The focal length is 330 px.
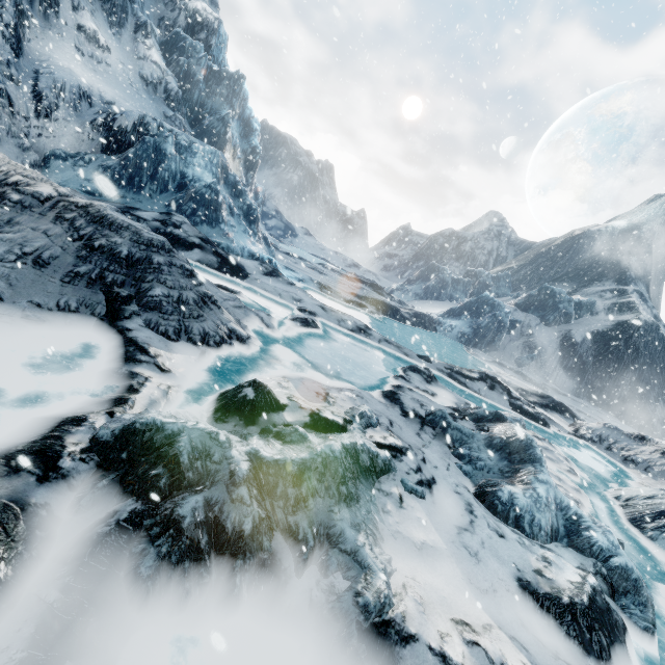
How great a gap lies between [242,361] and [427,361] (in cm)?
1057

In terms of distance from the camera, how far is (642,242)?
48344 millimetres

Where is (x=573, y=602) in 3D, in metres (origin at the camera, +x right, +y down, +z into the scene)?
(3.13, 3.50, 4.32)

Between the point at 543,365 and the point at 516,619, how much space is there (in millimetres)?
35416

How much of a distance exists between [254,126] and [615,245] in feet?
181

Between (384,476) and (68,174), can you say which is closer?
(384,476)

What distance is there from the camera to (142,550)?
9.27ft

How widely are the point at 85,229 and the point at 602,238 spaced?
67547 millimetres

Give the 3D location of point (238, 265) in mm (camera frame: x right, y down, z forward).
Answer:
(-4231, -3016, 14961)

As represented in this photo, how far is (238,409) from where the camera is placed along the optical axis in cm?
496

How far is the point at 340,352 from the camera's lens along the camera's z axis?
39.8 ft

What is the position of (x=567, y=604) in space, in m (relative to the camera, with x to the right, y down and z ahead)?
(3.05, 3.52, 4.31)

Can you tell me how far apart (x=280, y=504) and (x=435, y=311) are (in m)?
41.3

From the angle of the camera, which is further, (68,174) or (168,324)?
(68,174)

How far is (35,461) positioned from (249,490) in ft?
6.42

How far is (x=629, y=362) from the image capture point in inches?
1313

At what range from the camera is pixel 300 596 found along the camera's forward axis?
3.19 metres

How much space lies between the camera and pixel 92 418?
3705mm

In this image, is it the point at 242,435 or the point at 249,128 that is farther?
the point at 249,128

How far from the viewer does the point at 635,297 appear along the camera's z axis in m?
41.1

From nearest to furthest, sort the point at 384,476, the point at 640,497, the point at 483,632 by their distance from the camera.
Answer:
the point at 483,632 < the point at 384,476 < the point at 640,497

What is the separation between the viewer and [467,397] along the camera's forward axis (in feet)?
47.1

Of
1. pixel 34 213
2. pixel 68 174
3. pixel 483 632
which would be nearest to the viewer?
pixel 483 632
